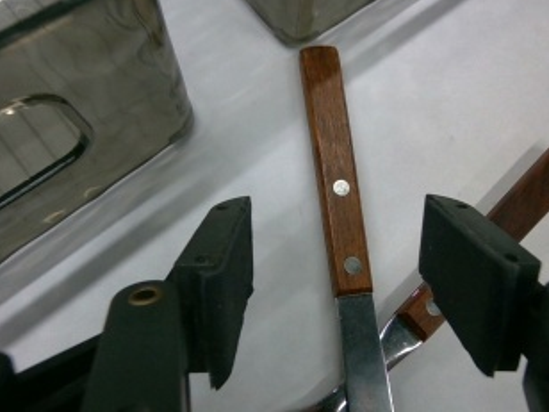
Give me the width of the knife handle at pixel (321, 77), please. [centimeters] Just the number.
1.4
